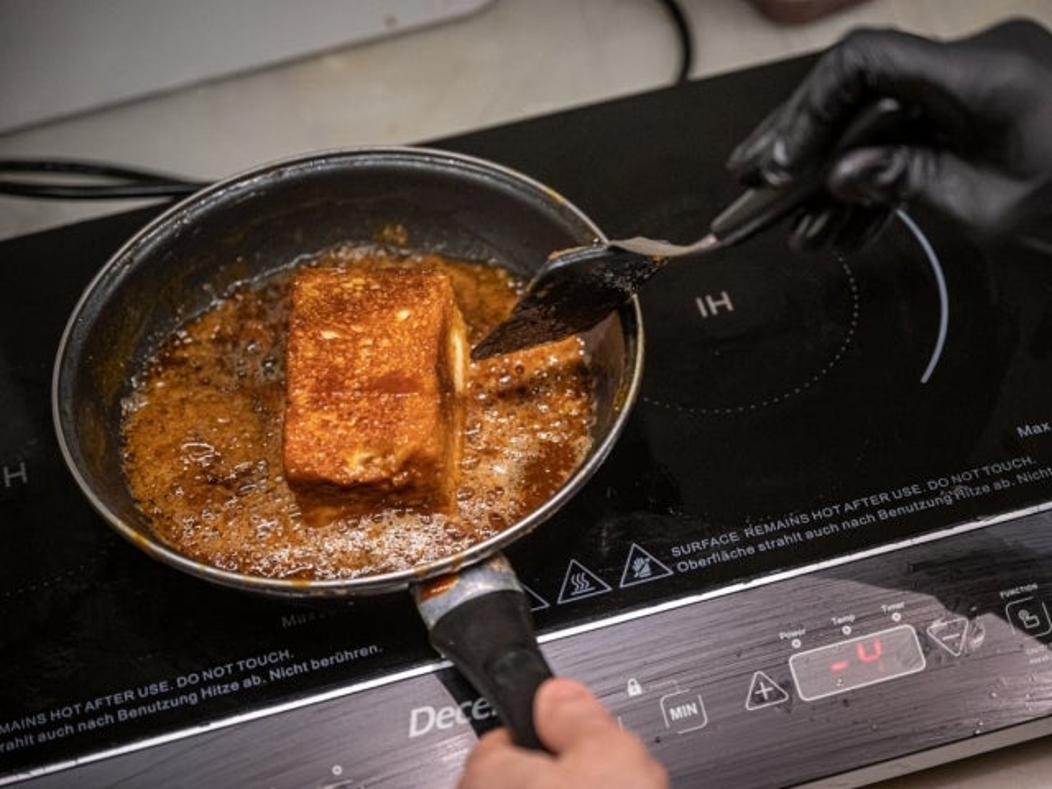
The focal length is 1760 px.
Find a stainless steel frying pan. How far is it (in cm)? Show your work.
Location: (280, 237)
Edges: (152, 222), (546, 518)
Span in the image = sqrt((546 - 152)^2 + (518 - 222)^2) = 493 px
Actual span: about 19.4 cm
Depth = focal length * actual span / span in the image = 1760 * 19.4 / 493 = 69.3 cm
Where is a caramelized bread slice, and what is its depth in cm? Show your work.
Location: (375, 383)
Edges: (370, 270), (380, 497)
Span in the image = sqrt((380 - 370)^2 + (497 - 270)^2) = 227 px
Actual span: about 8.4 cm
Depth = focal length * actual span / span in the image = 1760 * 8.4 / 227 = 65.1 cm
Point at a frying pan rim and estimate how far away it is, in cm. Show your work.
Location: (377, 579)
Edges: (51, 401), (643, 357)
Span in the image = sqrt((643 - 51)^2 + (401 - 357)^2) = 594 px
Actual span: about 21.3 cm
Depth = focal length * actual span / span in the image = 1760 * 21.3 / 594 = 63.1 cm
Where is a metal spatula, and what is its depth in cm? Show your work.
Location: (636, 260)
Edges: (472, 352), (899, 112)
Span in the image = sqrt((899 - 472)^2 + (352 - 112)^2) = 490 px
Actual span: about 17.7 cm
Depth = focal length * actual span / span in the image = 1760 * 17.7 / 490 = 63.6 cm
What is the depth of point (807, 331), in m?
0.71
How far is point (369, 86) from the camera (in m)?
0.85
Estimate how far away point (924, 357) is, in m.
0.70
